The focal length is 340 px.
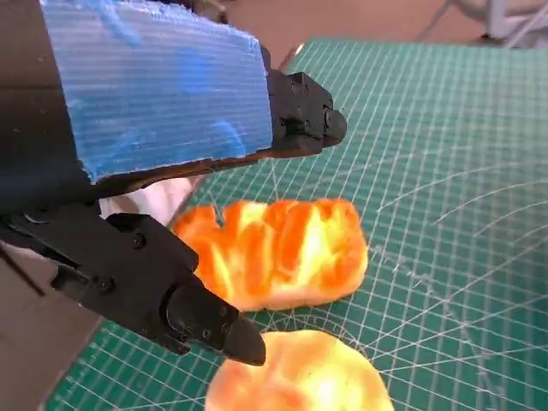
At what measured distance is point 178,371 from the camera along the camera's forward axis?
0.594ft

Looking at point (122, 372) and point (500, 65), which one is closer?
point (122, 372)

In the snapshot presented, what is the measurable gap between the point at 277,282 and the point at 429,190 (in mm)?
134

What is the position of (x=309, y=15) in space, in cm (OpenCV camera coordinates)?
(19.8, -104.1, 180.8)

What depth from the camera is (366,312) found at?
18.6 cm

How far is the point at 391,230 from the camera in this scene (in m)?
0.217

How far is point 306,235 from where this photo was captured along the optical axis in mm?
170

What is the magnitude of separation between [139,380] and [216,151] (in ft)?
0.537

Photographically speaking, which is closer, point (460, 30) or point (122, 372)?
point (122, 372)

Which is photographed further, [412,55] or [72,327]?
[72,327]

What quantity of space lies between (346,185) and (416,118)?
9.5 cm

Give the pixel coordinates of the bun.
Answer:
(300, 380)

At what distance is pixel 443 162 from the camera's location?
0.809 feet

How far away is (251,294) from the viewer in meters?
0.171

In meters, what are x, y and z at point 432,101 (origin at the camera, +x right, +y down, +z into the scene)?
(0.139, -0.093, 0.291)

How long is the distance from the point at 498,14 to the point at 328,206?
102.7 centimetres

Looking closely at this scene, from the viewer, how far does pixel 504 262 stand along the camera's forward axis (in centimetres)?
19.2

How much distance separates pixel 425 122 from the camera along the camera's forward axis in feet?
0.905
